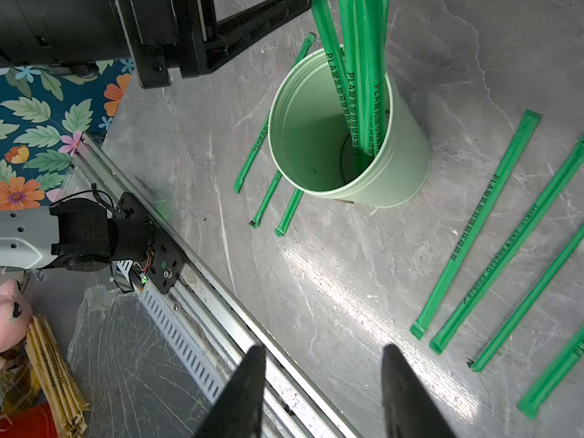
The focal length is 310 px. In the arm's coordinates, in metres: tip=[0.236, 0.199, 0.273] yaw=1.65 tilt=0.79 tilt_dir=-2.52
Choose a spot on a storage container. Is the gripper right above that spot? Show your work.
Storage container: at (397, 165)
Spot straight below the gripper: (430, 283)
Error right in the picture ≈ -0.004 m
Error up in the picture ≈ 0.092 m
Picture right, in the arm's axes = (cos(yaw), sin(yaw)) = (cos(1.65), sin(1.65)) = (-0.079, 0.997)
Picture up, in the arm's axes = (-sin(yaw), cos(yaw)) = (-0.997, -0.079)
Move = error right × picture right + error up × picture up = -0.004 × (-0.079, 0.997) + 0.092 × (-0.997, -0.079) = (-0.091, -0.011) m
Target = tip + move = (0.236, 0.199) + (-0.091, -0.011) = (0.145, 0.188) m
Length of the move = √((-0.091)² + (-0.011)²) = 0.092 m
Lined up (within 0.02 m)? 0.092 ≥ 0.02, so no
